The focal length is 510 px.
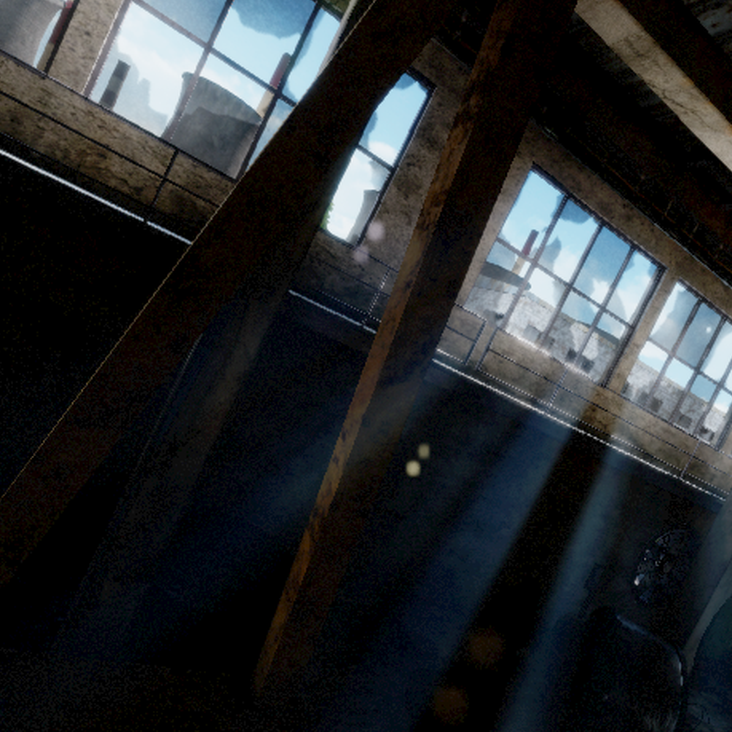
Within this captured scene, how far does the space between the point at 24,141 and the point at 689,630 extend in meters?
10.9

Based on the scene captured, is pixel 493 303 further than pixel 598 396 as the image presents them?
Yes

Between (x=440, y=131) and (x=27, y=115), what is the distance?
5150 millimetres

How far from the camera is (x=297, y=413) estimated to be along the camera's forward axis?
7.80m

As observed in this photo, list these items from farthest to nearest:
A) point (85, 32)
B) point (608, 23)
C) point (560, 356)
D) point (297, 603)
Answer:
point (560, 356) > point (85, 32) > point (608, 23) > point (297, 603)

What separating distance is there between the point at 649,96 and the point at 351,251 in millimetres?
5659

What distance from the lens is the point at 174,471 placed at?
431 centimetres

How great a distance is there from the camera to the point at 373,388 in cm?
349

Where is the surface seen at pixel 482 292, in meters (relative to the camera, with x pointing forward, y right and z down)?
(40.46, 9.42, -5.92)

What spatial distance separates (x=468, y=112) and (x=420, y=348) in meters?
1.47

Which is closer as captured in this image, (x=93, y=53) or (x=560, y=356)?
(x=93, y=53)

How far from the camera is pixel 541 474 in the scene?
31.7 feet

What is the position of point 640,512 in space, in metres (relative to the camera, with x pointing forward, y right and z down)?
(10.88, 6.06, 3.22)

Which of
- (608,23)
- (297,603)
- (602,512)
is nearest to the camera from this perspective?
(297,603)

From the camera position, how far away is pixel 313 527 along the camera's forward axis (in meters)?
4.04

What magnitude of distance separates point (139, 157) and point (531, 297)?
32170mm

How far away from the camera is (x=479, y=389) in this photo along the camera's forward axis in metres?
5.90

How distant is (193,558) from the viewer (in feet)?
19.3

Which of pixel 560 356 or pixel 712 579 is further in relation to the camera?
pixel 560 356

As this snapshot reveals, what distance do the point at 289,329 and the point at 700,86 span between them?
566 centimetres

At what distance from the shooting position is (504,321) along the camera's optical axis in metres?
8.68

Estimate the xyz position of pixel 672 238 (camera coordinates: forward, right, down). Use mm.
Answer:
(9310, 5805, -2422)

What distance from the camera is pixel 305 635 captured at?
429 cm
